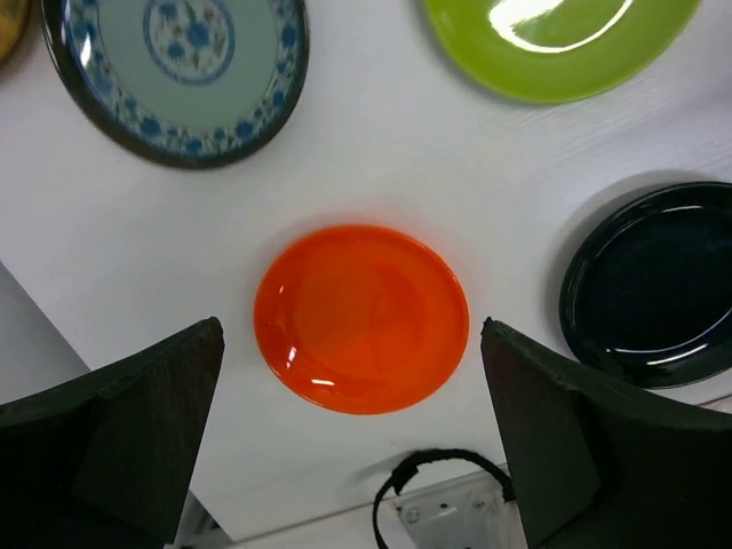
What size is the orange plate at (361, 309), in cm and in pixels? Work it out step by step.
True span ≈ 15.1 cm
Edges: (254, 319), (468, 319)
Span in pixels = 468 − 254 = 214 px
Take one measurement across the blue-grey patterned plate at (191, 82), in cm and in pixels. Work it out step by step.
True span ≈ 14.1 cm
Edges: (65, 84), (302, 84)
Span in pixels = 302 − 65 = 237 px
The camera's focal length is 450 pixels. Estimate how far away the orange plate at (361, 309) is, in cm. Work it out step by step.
Distance = focal length × true span ÷ span in pixels = 450 × 15.1 ÷ 214 = 31.8 cm
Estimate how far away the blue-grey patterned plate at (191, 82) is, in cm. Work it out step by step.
Distance = focal length × true span ÷ span in pixels = 450 × 14.1 ÷ 237 = 26.8 cm
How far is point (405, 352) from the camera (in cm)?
33.5
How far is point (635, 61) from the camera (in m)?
0.250
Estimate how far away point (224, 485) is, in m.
0.404
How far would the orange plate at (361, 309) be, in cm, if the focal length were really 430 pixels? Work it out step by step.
Distance = focal length × true span ÷ span in pixels = 430 × 15.1 ÷ 214 = 30.3 cm
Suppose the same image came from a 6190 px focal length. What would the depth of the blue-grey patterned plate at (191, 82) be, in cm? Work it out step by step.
Distance = focal length × true span ÷ span in pixels = 6190 × 14.1 ÷ 237 = 368.3 cm
